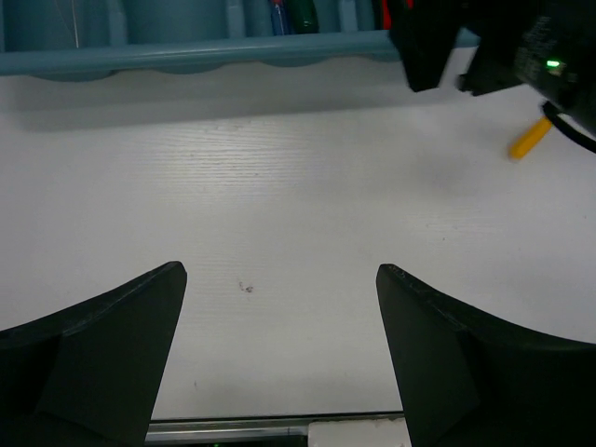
- Which direction would be a mistaken instruction for sliding from the yellow handle @ x=526, y=143 over to the green screwdriver @ x=303, y=16 in this image, right or left?
- Right.
- Is a rightward move in the image the correct choice for getting from the yellow handle @ x=526, y=143 to the green screwdriver @ x=303, y=16?
- No.
- If detections are sorted by top-left-origin y in descending order, which comes first, the yellow handle @ x=526, y=143 or the green screwdriver @ x=303, y=16?
- The yellow handle.
